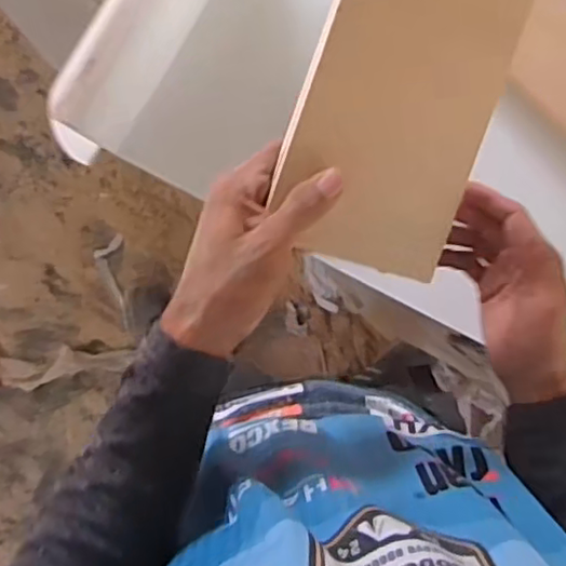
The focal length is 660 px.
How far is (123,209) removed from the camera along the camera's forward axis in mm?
1455

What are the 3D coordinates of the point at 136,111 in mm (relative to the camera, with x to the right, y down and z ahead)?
(-135, -162, 635)

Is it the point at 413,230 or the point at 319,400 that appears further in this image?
the point at 319,400

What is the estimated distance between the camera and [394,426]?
52.4 centimetres

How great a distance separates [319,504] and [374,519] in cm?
4.4

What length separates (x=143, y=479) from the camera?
42.9 centimetres

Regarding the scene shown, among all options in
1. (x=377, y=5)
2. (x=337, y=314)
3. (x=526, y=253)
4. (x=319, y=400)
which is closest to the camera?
(x=377, y=5)

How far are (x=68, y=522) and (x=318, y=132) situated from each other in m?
0.264

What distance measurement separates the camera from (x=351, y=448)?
49.2 cm

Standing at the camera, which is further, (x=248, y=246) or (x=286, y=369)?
(x=286, y=369)

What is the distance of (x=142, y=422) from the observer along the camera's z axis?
420 mm

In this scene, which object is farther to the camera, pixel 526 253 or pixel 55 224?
pixel 55 224

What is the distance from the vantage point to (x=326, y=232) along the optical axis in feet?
1.398

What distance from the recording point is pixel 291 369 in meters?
1.425

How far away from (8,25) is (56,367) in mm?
720

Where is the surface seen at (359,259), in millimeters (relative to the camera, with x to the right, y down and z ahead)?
(51, -16, 434)

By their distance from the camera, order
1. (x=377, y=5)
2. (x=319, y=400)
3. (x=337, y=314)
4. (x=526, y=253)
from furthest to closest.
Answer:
(x=337, y=314) → (x=319, y=400) → (x=526, y=253) → (x=377, y=5)

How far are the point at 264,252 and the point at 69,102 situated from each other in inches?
10.88

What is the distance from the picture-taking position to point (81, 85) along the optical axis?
56.6cm

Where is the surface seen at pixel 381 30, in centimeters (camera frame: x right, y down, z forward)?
(6.1, -15.6, 39.0)

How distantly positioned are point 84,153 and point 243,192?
12.77 inches

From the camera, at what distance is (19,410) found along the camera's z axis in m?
1.481

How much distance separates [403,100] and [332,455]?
249mm
